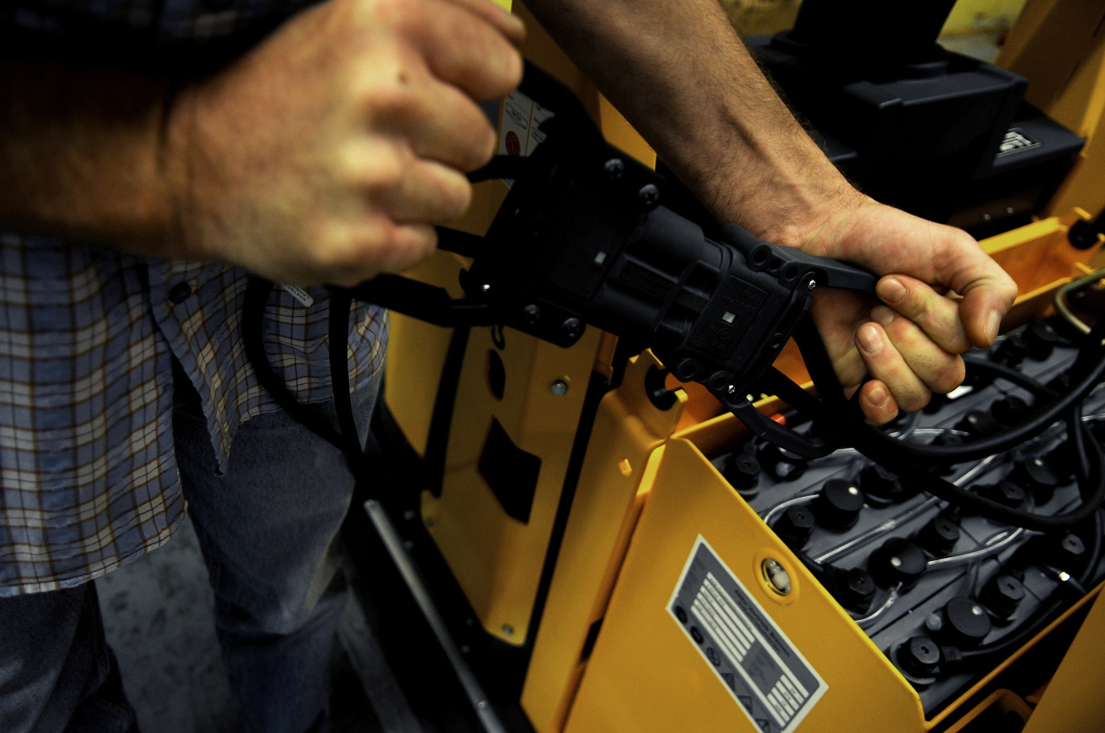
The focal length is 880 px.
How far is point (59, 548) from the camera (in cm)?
55.8
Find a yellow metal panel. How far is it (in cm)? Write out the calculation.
Pixel: (468, 495)
Opposite edges: (488, 632), (530, 336)
Size in pixels = √((530 − 488)² + (632 − 336)²) = 299 px
Physical size ≈ 29.9 cm
Distance from the camera = focal length × physical size ÷ size in pixels = 880 × 29.9 ÷ 299 = 88.0 cm
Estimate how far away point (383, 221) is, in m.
0.400
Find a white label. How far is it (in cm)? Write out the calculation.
Pixel: (520, 127)
Opposite edges: (508, 185), (526, 96)
Size in pixels = √((526 − 508)² + (185 − 96)²) = 91 px
Physical size ≈ 7.5 cm
Distance from the camera = focal length × physical size ÷ size in pixels = 880 × 7.5 ÷ 91 = 72.5 cm
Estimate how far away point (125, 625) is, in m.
1.062
